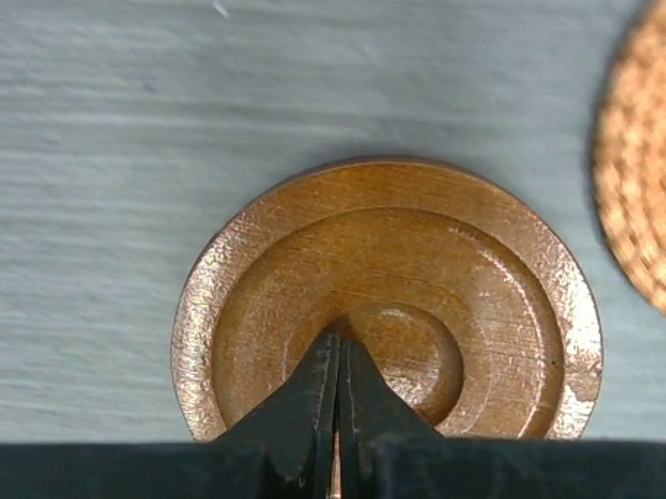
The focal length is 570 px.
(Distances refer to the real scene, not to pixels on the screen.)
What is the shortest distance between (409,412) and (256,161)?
0.076 m

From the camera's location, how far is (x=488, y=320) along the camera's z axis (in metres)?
0.140

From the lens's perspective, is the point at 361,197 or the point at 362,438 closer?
the point at 362,438

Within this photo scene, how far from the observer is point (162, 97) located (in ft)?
0.455

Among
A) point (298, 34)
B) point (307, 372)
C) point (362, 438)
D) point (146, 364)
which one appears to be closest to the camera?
point (362, 438)

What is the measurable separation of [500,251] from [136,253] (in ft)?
0.302

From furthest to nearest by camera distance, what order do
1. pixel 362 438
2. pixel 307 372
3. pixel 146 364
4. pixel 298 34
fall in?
1. pixel 146 364
2. pixel 298 34
3. pixel 307 372
4. pixel 362 438

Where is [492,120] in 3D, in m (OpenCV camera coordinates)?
(0.038, -0.030, 0.136)

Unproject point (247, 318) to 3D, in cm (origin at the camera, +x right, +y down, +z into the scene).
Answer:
(-2.1, 1.8, 14.4)

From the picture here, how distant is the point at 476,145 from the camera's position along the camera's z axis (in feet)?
0.451

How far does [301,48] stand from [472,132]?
44mm

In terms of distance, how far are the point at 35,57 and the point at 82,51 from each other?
1.2 centimetres

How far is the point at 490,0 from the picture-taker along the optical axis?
129mm

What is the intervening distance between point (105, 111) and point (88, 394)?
0.080m

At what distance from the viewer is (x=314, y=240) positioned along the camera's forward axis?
0.454 ft

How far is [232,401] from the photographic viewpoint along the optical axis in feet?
0.486

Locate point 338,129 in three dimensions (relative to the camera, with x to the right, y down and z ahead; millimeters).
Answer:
(1, -29, 138)

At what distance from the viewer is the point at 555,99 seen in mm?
133

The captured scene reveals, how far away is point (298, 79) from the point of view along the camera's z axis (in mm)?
136

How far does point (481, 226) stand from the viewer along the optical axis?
13.4 cm

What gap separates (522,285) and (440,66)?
0.055 meters

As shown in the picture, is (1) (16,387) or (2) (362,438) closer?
(2) (362,438)

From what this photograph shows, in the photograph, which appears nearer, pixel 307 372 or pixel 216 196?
pixel 307 372
